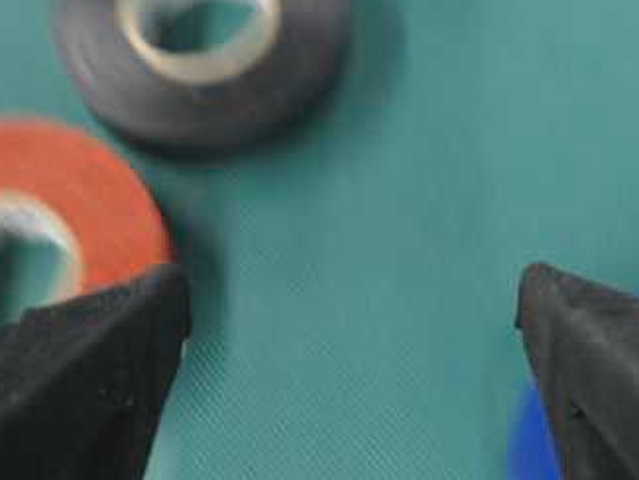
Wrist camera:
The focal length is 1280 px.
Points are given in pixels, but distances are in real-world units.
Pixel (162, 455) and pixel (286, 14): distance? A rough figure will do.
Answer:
4 inches
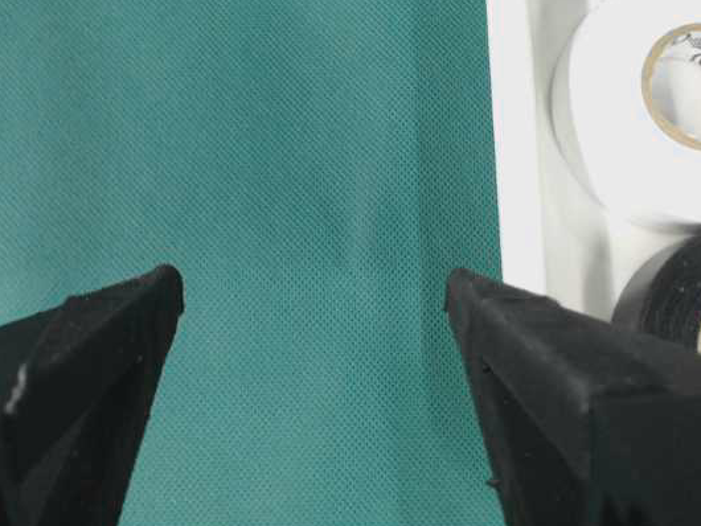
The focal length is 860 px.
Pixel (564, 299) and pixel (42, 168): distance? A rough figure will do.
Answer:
6 inches
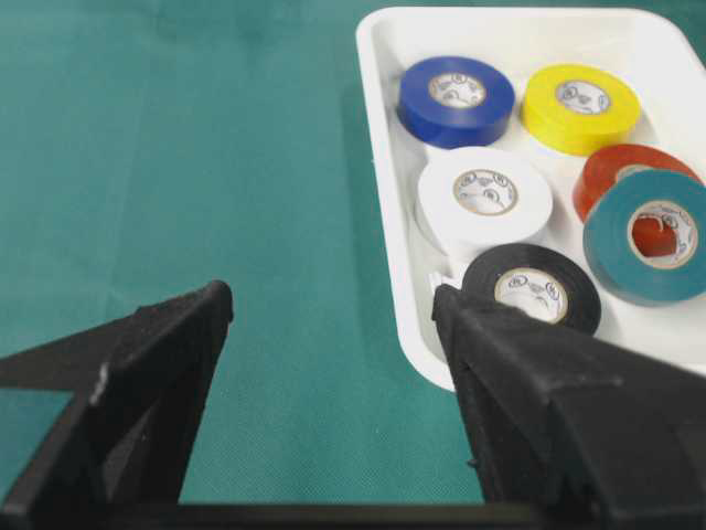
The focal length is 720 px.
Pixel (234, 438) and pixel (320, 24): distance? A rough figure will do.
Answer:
13 inches
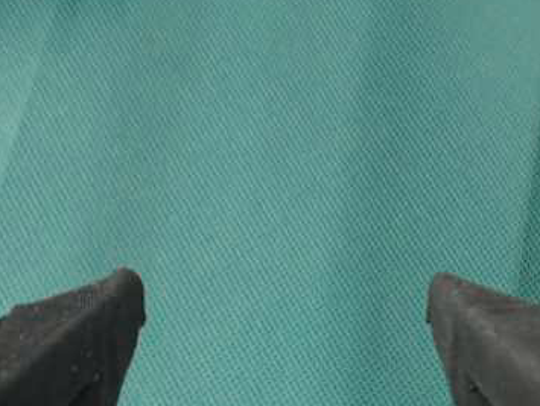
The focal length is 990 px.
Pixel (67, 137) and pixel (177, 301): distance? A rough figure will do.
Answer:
2 inches
